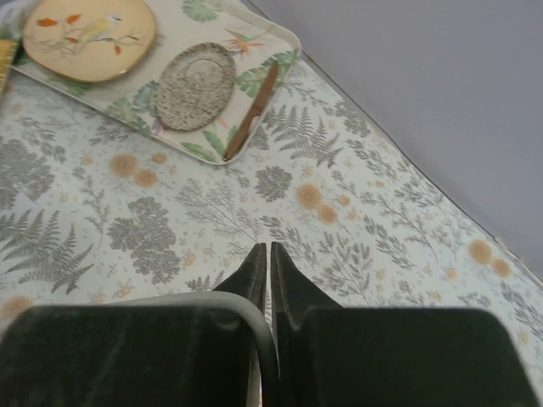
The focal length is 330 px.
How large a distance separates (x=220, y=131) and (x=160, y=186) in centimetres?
12.9

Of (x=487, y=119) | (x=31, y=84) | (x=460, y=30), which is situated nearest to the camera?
(x=460, y=30)

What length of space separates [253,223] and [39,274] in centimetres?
29.8

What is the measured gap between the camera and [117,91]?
53.7 centimetres

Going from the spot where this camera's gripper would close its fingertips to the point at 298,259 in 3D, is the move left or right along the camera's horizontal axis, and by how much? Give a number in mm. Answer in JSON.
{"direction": "right", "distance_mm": 40}

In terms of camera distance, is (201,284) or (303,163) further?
(303,163)

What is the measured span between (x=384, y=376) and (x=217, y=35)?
664mm

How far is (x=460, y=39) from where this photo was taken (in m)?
0.412

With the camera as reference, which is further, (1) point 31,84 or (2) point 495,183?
(1) point 31,84

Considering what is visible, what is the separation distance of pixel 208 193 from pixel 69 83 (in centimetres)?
29.2

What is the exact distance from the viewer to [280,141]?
553 millimetres

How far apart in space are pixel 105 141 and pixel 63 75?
0.119 metres

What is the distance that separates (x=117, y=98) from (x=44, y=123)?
0.115 metres

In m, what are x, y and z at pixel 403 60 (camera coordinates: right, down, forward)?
(0.195, -0.217, 0.490)

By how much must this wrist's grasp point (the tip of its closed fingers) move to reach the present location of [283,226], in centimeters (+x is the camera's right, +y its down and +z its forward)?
(1.9, 1.1, 35.8)

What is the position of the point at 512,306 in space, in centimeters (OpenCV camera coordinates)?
(37.4, 15.4, 51.1)

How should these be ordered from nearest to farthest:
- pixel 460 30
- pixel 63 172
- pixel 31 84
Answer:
pixel 460 30
pixel 63 172
pixel 31 84

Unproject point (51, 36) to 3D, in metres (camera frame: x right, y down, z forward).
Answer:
(-0.362, -0.280, 0.541)

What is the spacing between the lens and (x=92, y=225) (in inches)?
18.58

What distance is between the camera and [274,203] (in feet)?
1.697

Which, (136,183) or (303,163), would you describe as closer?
(136,183)

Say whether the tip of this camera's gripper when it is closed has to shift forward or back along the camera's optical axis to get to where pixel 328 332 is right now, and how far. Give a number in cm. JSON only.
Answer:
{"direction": "back", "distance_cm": 11.7}

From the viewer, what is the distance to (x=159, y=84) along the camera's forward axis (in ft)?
1.762

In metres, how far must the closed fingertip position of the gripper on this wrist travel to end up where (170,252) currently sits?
0.358

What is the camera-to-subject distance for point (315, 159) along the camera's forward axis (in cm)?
55.0

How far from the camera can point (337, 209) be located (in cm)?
52.7

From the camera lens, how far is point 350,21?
1.703 feet
